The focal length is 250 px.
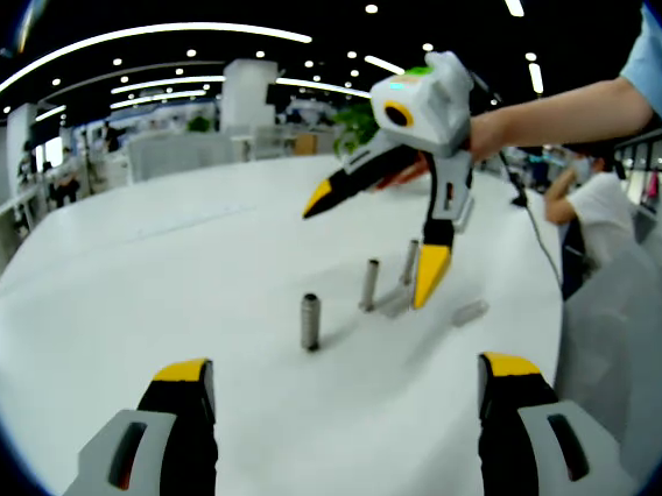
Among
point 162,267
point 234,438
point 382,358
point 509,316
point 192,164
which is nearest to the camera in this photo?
point 234,438

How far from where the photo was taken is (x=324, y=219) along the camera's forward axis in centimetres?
47.1

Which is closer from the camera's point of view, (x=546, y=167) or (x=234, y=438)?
(x=234, y=438)

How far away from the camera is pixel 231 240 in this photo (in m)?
0.372

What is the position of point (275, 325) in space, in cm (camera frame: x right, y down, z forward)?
(-5.4, 7.4, 22.7)

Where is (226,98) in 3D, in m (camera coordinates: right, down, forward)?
(-2.150, -3.011, 4.041)

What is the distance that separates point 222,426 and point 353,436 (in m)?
0.093

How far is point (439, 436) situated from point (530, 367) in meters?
0.103

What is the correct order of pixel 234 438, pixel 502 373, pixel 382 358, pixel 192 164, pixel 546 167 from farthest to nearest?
pixel 546 167 → pixel 192 164 → pixel 382 358 → pixel 234 438 → pixel 502 373

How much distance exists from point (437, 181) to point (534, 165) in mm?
4961

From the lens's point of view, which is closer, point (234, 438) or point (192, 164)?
point (234, 438)

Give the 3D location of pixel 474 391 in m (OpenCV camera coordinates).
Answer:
(0.120, 0.123, 0.158)

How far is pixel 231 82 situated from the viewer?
3.828 metres

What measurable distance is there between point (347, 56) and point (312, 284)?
221.80 inches

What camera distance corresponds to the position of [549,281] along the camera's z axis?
0.307 m

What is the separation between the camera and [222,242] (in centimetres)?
36.5

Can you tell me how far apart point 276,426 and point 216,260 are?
0.242 meters

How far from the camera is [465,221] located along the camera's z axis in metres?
0.169

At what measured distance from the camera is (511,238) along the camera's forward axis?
1.515 feet

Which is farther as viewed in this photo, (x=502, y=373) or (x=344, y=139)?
(x=344, y=139)

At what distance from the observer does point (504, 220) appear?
1.882 ft

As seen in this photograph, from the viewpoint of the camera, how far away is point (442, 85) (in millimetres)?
140

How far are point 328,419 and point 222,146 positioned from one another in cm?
109.2
